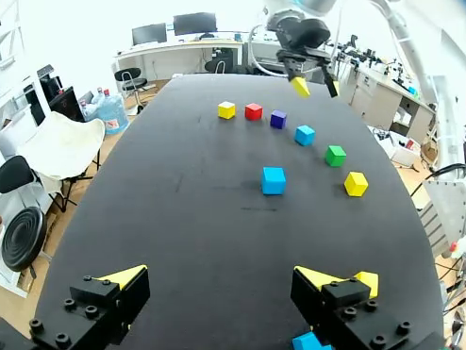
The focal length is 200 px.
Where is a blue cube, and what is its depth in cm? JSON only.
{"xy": [274, 178], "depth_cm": 28.3}
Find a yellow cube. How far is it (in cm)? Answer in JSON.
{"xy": [356, 183], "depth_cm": 27.5}
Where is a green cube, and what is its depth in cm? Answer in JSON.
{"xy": [335, 154], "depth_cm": 32.2}
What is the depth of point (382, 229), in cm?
24.9
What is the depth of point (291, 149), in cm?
37.6
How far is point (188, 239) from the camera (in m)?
0.257
